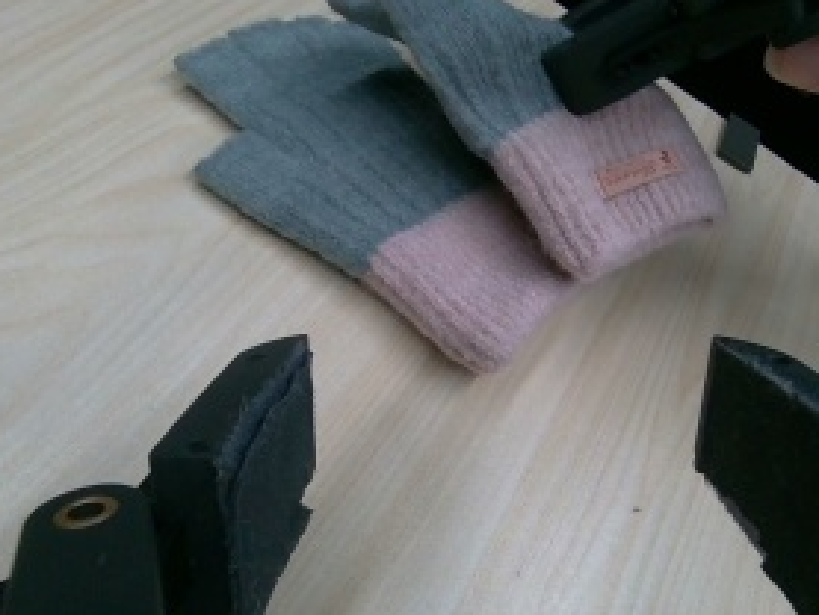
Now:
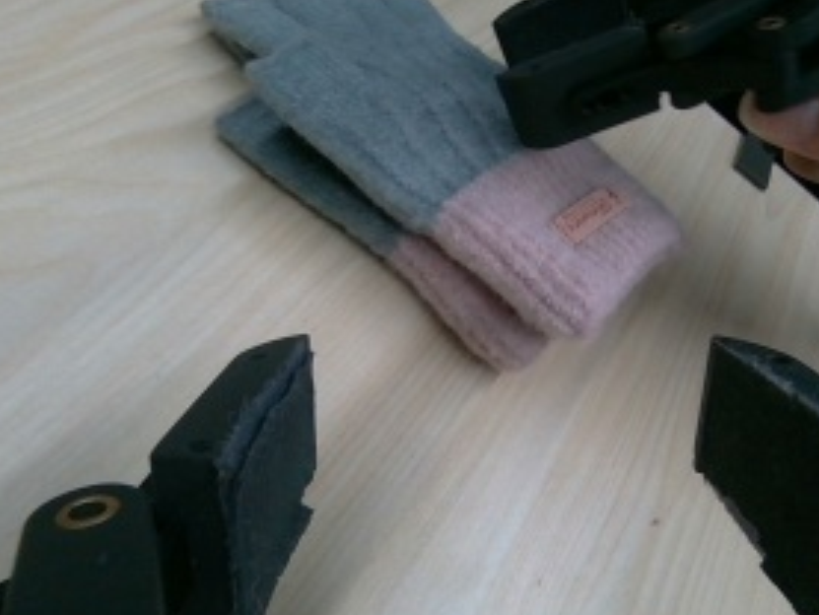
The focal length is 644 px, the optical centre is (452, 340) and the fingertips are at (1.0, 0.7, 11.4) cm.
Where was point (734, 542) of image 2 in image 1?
[718, 527]
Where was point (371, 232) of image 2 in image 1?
[345, 256]
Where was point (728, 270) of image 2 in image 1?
[717, 248]
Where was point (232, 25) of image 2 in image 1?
[204, 77]
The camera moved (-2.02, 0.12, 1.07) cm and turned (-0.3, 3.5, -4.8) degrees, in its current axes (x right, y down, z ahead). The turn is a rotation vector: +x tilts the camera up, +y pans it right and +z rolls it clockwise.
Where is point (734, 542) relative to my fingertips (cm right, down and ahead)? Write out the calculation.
Match in image 1: (718, 527)
Lens distortion: small
Corrected for the turn = (718, 527) rotated by (0.3, -3.5, 4.8) degrees = (657, 539)
Parallax in x = 657 − 734 = -77 px
Pixels from centre = 657 − 452 = 205 px
Depth = (focal length × move right − pixels from centre × move ahead) ÷ parallax = (644 × (-2.02) − 205 × 1.07) ÷ (-77) = (-1300.88 − 219.35) ÷ (-77) = -1520.23 ÷ (-77) = 19.7 cm
Right of the camera = (x − centre x) × depth ÷ focal length = (734 − 452) × 19.7 ÷ 644 = 8.6 cm
Down from the camera = (y − centre y) × depth ÷ focal length = (542 − 340) × 19.7 ÷ 644 = 6.2 cm
Offset = (right, down, depth) − fingertips = (8.6, 6.2, 19.7) − (1.0, 0.7, 11.4) = (7.6, 5.5, 8.3) cm
Would the fingertips close on that exact spot? no
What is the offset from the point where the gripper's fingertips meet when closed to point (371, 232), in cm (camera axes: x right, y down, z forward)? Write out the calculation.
Match in image 1: (345, 256)
Lens distortion: small
Corrected for the turn = (345, 256) rotated by (0.3, -3.5, 4.8) degrees = (312, 241)
Parallax in x = 312 − 371 = -59 px
Pixels from centre = 312 − 452 = -140 px
Depth = (focal length × move right − pixels from centre × move ahead) ÷ parallax = (644 × (-2.02) − (-140) × 1.07) ÷ (-59) = (-1300.88 − (-149.8)) ÷ (-59) = -1151.08 ÷ (-59) = 19.5 cm
Right of the camera = (x − centre x) × depth ÷ focal length = (371 − 452) × 19.5 ÷ 644 = -2.5 cm
Down from the camera = (y − centre y) × depth ÷ focal length = (232 − 340) × 19.5 ÷ 644 = -3.3 cm
Offset = (right, down, depth) − fingertips = (-2.5, -3.3, 19.5) − (1.0, 0.7, 11.4) = (-3.5, -4.0, 8.1) cm
Would the fingertips close on that exact spot? no
